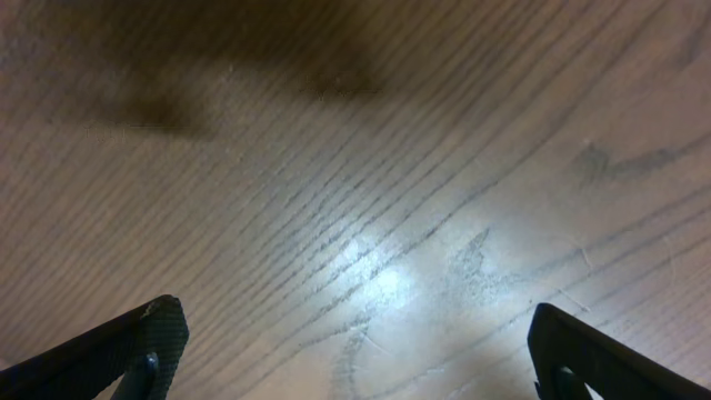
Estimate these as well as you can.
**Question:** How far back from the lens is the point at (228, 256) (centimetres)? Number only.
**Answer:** 16.1

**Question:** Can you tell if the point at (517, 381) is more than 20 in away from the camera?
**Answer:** no

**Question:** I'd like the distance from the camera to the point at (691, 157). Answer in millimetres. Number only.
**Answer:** 157

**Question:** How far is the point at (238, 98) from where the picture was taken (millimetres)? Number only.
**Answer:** 137

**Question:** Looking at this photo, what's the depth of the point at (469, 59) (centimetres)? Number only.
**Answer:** 13.7

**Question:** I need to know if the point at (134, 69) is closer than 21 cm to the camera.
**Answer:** yes

